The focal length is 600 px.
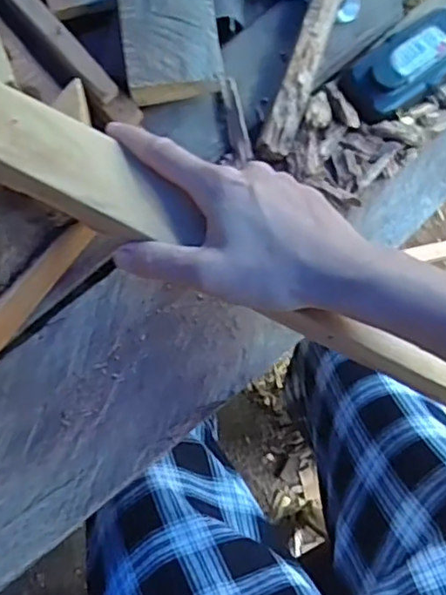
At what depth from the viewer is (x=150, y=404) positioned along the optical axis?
0.39 meters

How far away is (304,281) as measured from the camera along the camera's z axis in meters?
0.29

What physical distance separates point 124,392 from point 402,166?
253mm

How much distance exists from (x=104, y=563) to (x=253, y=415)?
617 millimetres

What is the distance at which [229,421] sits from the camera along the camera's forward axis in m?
1.06

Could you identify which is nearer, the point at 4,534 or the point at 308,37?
the point at 4,534

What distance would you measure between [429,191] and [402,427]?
18.8 centimetres

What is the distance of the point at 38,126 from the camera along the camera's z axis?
0.34m

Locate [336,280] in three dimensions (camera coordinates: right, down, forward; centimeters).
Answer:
(5.4, -0.8, 28.7)

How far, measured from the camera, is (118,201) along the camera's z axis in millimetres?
329

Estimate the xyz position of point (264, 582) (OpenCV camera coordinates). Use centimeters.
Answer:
(2.7, 19.0, 40.2)

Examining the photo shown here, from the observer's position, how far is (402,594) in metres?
0.39

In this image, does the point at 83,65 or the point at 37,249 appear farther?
the point at 83,65

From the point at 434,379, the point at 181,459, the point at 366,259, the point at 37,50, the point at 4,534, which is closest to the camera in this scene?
the point at 366,259

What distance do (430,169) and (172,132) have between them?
0.19 metres

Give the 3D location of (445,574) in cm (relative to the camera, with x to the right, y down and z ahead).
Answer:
(14.0, 17.4, 38.3)

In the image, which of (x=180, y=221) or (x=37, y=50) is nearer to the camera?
(x=180, y=221)

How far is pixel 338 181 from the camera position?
42.2 centimetres

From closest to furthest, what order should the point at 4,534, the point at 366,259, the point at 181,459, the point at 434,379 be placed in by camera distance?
the point at 366,259
the point at 434,379
the point at 4,534
the point at 181,459

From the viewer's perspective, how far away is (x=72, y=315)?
39.8cm

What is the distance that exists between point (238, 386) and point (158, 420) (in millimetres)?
56

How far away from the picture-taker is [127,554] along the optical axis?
1.455ft

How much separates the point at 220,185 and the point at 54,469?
0.688 feet
